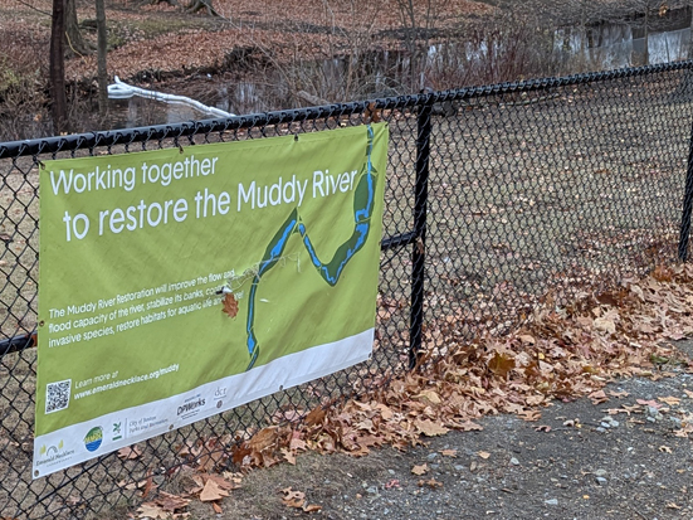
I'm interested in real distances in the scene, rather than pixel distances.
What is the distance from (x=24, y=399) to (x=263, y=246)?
215 centimetres

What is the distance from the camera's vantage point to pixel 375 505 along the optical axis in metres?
3.69

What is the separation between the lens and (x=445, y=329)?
5.58 m

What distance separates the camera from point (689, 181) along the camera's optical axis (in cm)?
670

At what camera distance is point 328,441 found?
414 centimetres

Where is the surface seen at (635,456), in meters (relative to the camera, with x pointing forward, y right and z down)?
(4.16, 1.43, 0.97)

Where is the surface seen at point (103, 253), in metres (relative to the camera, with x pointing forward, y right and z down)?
(3.00, -0.86, -0.02)

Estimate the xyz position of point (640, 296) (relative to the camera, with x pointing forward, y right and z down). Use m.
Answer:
(6.11, 2.14, 0.27)

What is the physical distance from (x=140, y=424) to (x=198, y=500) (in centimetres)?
55

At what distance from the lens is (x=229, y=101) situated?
18361mm

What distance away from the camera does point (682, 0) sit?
107 ft

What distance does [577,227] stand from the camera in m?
8.38

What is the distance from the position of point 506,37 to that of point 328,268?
49.0ft

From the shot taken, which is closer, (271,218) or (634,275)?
(271,218)

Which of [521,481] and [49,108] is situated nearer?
[521,481]

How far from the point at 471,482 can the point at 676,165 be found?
7751 millimetres

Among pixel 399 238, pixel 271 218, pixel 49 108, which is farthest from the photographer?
pixel 49 108

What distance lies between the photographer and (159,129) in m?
3.39

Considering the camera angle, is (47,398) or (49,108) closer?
(47,398)

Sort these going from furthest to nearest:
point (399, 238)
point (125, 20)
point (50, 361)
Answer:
point (125, 20) → point (399, 238) → point (50, 361)

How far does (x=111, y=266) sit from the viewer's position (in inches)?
119

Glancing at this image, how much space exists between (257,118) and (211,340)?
98cm

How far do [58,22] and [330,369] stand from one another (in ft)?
43.3
